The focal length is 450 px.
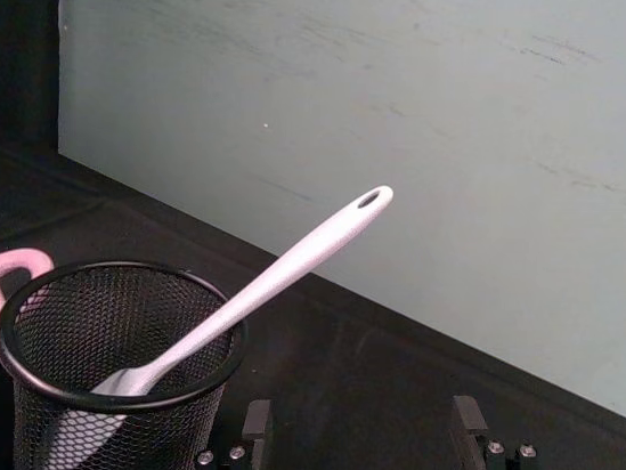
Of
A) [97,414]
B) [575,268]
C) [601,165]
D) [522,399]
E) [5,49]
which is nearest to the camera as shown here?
[97,414]

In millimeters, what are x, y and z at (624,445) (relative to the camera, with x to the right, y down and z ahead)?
(257, 174, 352)

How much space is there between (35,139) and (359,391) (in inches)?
31.90

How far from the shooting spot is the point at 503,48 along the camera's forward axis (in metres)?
0.590

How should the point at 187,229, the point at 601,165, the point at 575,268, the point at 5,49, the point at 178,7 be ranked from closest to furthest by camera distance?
1. the point at 187,229
2. the point at 601,165
3. the point at 575,268
4. the point at 178,7
5. the point at 5,49

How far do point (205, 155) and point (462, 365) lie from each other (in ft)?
1.911

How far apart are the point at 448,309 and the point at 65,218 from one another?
0.582 meters

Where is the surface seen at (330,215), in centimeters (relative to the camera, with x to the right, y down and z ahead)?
(2.9, -3.3, 75.8)

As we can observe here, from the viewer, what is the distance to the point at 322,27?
0.662 meters

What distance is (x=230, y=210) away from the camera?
2.702 feet

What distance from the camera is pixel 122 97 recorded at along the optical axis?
2.693ft

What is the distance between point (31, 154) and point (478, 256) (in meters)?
0.609

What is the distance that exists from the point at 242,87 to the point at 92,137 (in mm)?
339

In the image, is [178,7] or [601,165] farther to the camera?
[178,7]

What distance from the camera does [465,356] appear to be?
1.303 ft

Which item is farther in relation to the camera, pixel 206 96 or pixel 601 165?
pixel 206 96

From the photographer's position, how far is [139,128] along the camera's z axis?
2.723 ft

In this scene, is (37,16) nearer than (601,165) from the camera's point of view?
No

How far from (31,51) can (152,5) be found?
230 millimetres

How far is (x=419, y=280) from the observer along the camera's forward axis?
74.6 cm

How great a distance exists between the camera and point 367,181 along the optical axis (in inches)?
28.25

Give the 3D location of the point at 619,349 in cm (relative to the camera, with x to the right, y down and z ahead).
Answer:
(48.0, 18.0, 67.4)

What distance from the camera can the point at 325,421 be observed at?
301 millimetres
